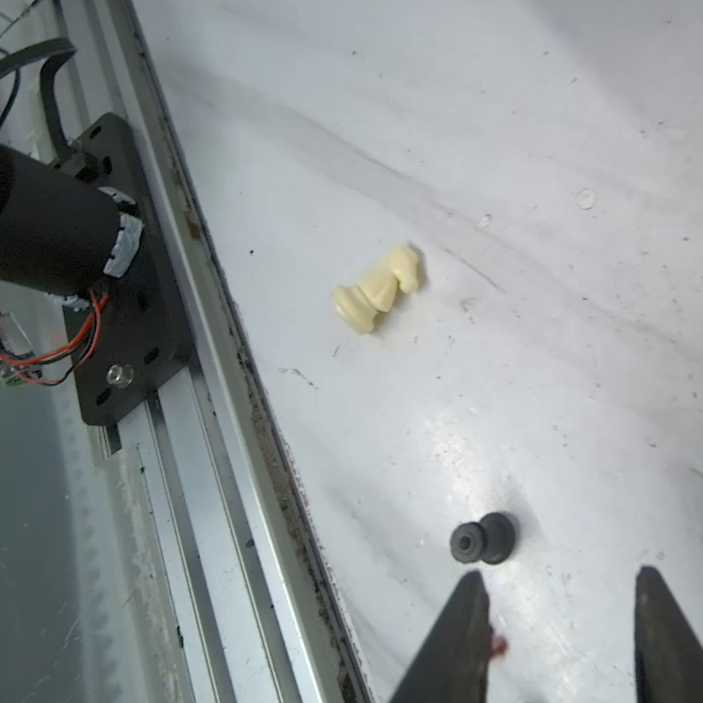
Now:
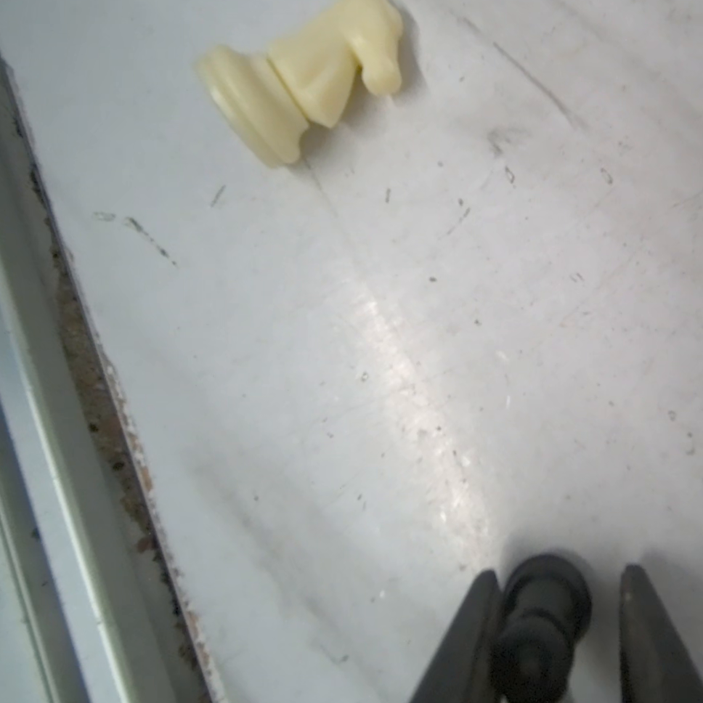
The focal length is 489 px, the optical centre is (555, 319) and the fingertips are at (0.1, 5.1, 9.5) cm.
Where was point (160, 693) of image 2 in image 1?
[314, 615]
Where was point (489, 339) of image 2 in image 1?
[467, 402]
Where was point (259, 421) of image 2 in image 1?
[359, 461]
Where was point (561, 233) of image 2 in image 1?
[497, 344]
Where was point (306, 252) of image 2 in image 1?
[378, 372]
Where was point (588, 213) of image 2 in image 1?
[509, 333]
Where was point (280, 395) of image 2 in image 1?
[368, 447]
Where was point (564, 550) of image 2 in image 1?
[508, 505]
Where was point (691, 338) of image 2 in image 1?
[561, 387]
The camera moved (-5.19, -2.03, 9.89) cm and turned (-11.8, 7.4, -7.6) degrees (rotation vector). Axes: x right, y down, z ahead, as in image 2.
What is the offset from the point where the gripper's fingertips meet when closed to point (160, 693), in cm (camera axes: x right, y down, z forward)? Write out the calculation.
In image 1: (314, 615)
Lens distortion: small
Without the rotation = (314, 615) rotated by (11.8, -7.4, 7.6) degrees = (226, 471)
Shift in y = 471 - 693 = -222 px
Pixels from centre = 471 - 319 = 152 px
Depth = (focal length * move down - pixels from centre * move ahead) / shift = (489 * (-2.03) - 152 * 9.89) / (-222) = (-992.67 - 1503.28) / (-222) = -2495.95 / (-222) = 11.2 cm
Right of the camera ≈ -9.1 cm
Down from the camera ≈ 8.0 cm
From the fingertips = (right, down, depth) - fingertips = (-9.1, 8.0, 11.2) - (0.1, 5.1, 9.5) = (-9.2, 2.9, 1.7) cm
Would the fingertips close on that exact spot? no
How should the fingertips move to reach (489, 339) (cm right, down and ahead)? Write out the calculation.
In image 1: (467, 402)
Lens distortion: small
Without the rotation = (467, 402) rotated by (11.8, -7.4, 7.6) degrees = (397, 285)
Shift in x = 397 - 489 = -92 px
Pixels from centre = 397 - 555 = -158 px
Depth = (focal length * move right - pixels from centre * move ahead) / shift = (489 * (-5.19) - (-158) * 9.89) / (-92) = (-2537.91 - (-1562.62)) / (-92) = -975.29 / (-92) = 10.6 cm
Right of the camera = (x - centre x) * depth / focal length = (489 - 555) * 10.6 / 489 = -1.4 cm
Down from the camera = (y - centre y) * depth / focal length = (339 - 319) * 10.6 / 489 = 0.4 cm
From the fingertips = (right, down, depth) - fingertips = (-1.4, 0.4, 10.6) - (0.1, 5.1, 9.5) = (-1.5, -4.7, 1.1) cm
Would the fingertips close on that exact spot? no
